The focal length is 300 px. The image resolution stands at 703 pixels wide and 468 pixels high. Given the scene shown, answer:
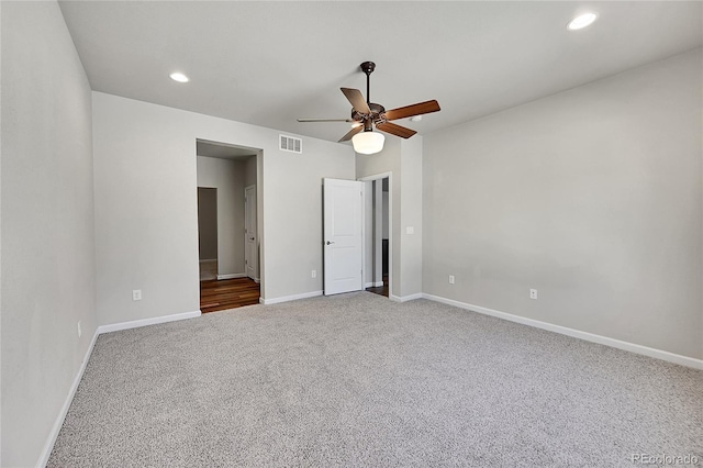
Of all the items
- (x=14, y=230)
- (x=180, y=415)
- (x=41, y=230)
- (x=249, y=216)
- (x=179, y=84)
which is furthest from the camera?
(x=249, y=216)

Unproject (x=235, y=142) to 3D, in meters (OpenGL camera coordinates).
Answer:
(-1.63, 1.29, -4.24)

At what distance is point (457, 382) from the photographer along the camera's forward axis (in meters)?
2.33

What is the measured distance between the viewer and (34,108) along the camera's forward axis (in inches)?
62.1

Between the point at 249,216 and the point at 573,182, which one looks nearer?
the point at 573,182

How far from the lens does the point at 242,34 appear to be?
7.55 ft

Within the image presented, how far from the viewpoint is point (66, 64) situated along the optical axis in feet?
7.24

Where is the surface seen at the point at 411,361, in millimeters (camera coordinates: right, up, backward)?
(532, -1137, -2682)

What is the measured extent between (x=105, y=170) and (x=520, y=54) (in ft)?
14.2

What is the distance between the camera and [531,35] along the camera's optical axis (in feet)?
7.57

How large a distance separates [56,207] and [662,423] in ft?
13.1

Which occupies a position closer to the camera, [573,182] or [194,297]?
[573,182]

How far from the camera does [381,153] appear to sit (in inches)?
199

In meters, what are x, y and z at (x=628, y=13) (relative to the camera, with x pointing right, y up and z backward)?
(1.91, 1.52, -2.08)

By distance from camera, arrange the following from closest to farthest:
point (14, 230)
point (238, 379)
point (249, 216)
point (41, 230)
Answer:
point (14, 230)
point (41, 230)
point (238, 379)
point (249, 216)

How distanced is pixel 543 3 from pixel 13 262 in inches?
128

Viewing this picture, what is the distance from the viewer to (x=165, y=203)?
373 cm

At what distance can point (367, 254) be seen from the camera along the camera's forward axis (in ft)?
19.1

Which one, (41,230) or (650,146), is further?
(650,146)

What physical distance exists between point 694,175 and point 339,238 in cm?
414

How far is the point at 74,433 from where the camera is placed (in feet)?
5.79

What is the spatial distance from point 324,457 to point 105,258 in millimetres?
3296

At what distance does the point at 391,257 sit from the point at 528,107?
2735 millimetres
